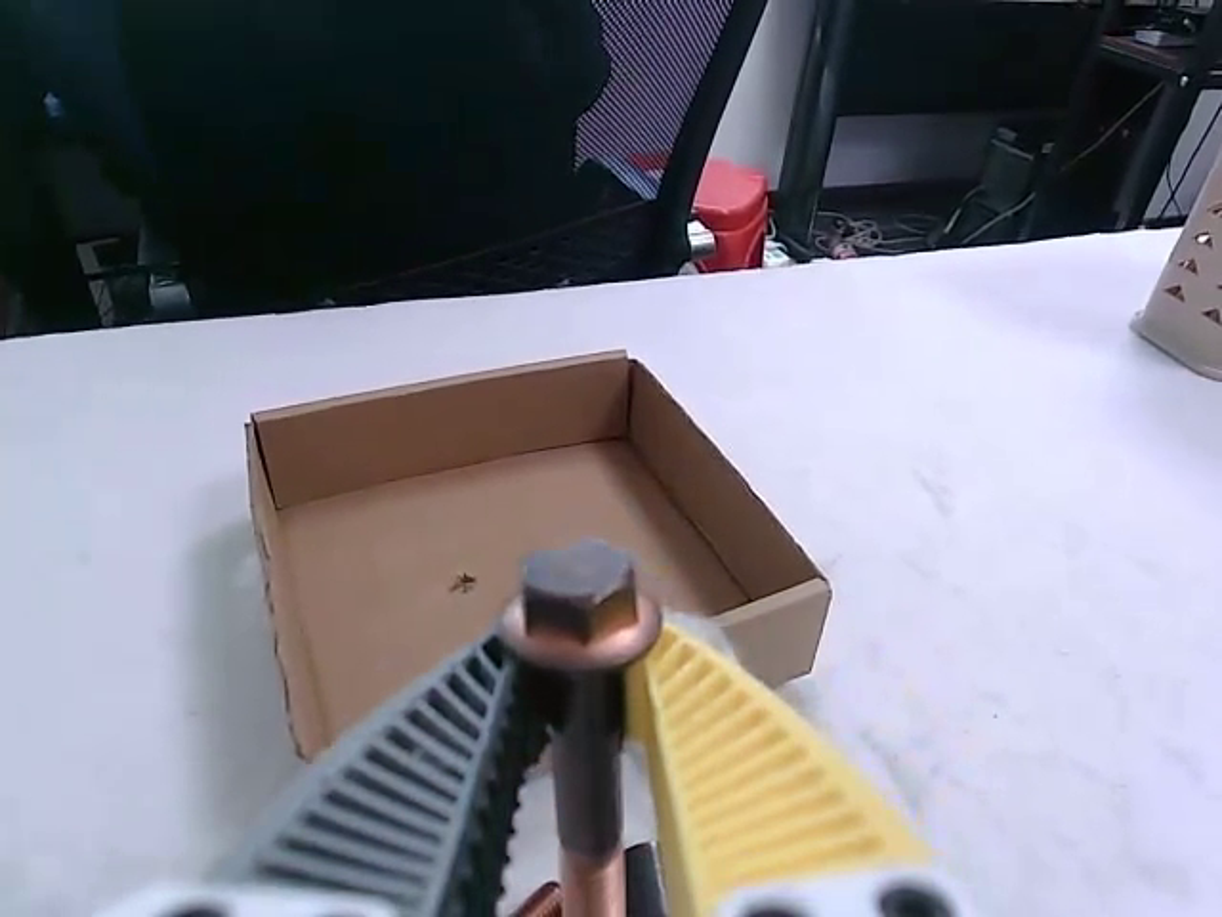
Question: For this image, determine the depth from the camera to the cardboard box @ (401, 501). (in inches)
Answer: 13.6 inches.

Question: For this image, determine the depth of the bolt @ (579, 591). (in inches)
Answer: 4.2 inches.

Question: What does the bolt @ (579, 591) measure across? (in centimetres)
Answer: 1.4 centimetres.

